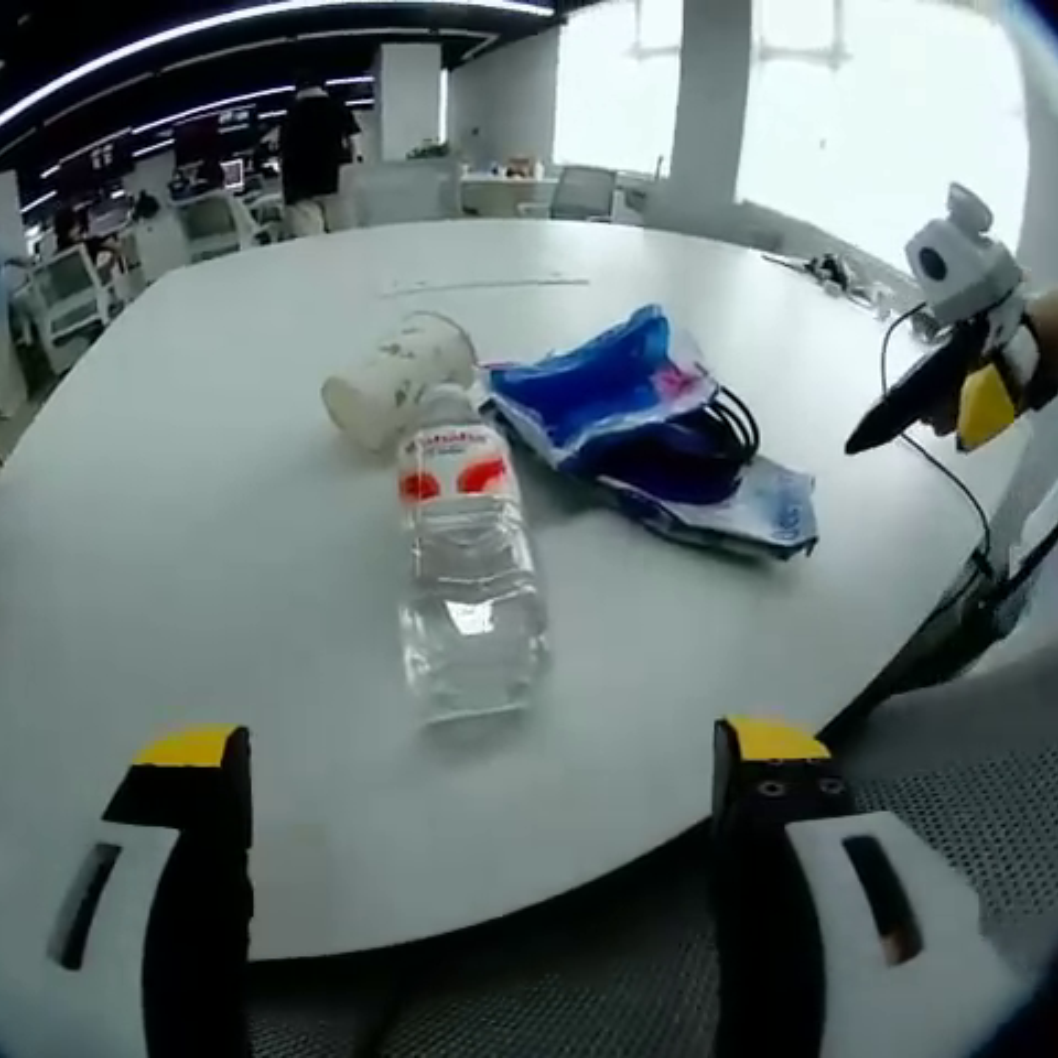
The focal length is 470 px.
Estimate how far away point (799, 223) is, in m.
1.690
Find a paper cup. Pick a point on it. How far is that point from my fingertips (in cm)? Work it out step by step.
Where the fingertips would meet: at (473, 703), depth ≈ 12.4 cm
Paper cup: at (371, 397), depth ≈ 24.9 cm
Forward = object depth − fingertip depth = 24.9 − 12.4 = 12.5 cm
Right of the fingertips ≈ -6.0 cm
Down from the fingertips ≈ -12.1 cm
Total distance = √(forward² + right² + down²) = √(12.5² + (-6.0)² + (-12.1)²) = 18.4 cm
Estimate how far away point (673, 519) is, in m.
0.233
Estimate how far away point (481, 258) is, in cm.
64.2
